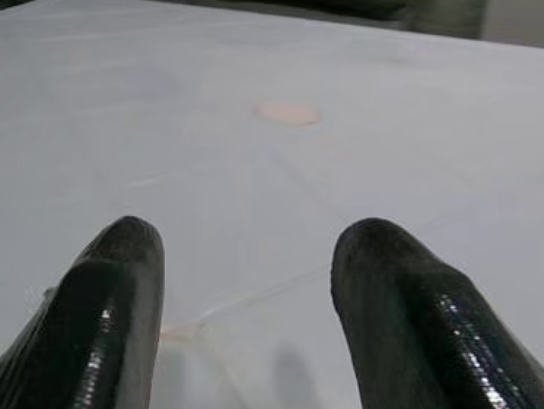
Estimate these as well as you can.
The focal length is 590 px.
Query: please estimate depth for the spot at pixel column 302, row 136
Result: 41 centimetres or so.
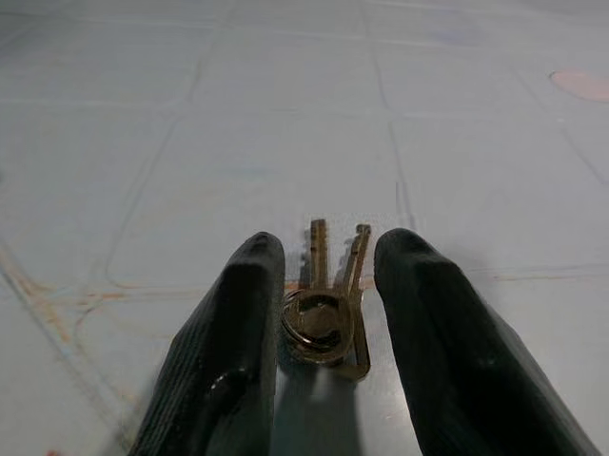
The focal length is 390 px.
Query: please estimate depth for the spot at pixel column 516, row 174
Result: 18 centimetres or so.
